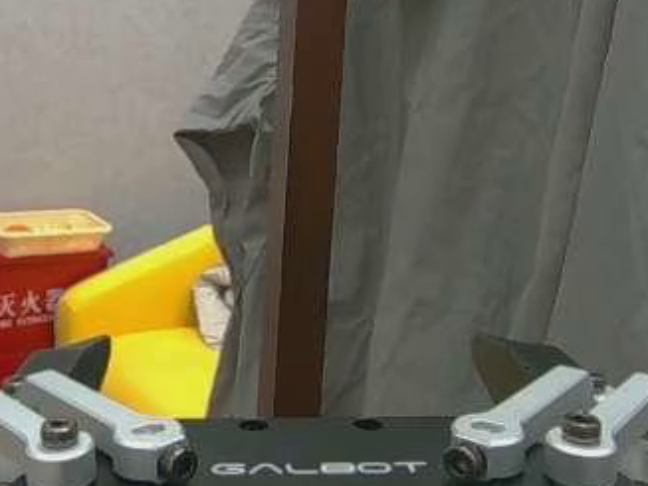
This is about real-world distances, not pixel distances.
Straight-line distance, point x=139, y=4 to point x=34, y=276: 0.80 m.
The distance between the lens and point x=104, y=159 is 2.13 m.
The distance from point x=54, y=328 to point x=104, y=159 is 0.50 m.
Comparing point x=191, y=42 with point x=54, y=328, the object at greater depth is point x=191, y=42.
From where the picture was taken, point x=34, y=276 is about 1.86 m away.
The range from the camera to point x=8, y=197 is 2.00 m.
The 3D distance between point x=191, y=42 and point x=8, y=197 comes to 0.67 m.
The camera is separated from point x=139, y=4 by 2.08 m.
